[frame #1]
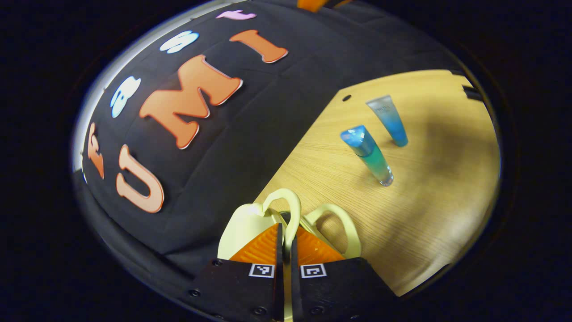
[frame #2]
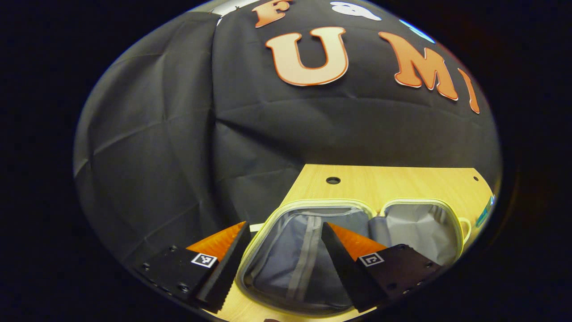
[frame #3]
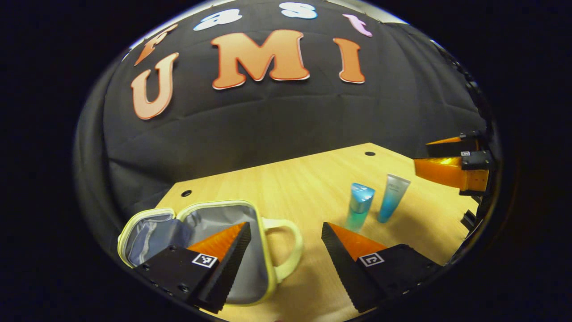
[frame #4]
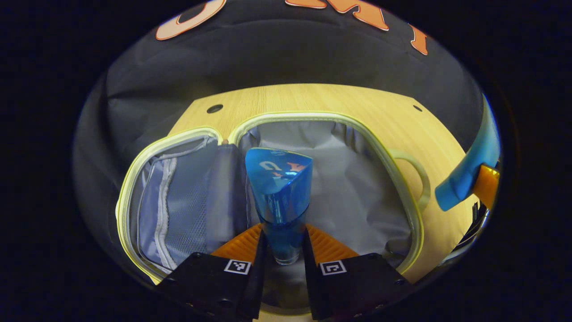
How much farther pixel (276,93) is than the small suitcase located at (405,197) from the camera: 31.7 centimetres.
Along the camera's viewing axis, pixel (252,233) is 11.6 centimetres out.
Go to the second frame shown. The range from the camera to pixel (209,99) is 56.6 centimetres.
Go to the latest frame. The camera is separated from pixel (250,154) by 8.3 centimetres.
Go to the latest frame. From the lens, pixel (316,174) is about 22.2 centimetres away.
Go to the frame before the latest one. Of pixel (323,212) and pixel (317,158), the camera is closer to pixel (323,212).
